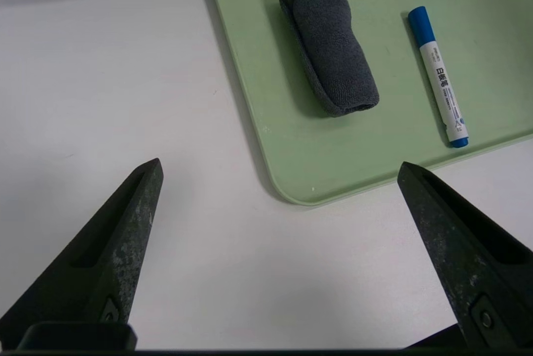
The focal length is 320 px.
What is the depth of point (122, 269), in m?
0.085
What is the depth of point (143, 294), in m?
0.239
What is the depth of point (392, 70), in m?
0.313
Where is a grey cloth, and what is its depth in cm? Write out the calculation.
Position in the image: (337, 70)
Edges: (302, 61), (358, 43)
Size in pixels = sqrt((358 - 302)^2 + (61 - 43)^2) = 59 px
True size: about 4.8 cm
Depth = focal length * true size / size in pixels = 320 * 4.8 / 59 = 26.0 cm
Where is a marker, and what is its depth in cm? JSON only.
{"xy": [418, 16], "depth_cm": 31.3}
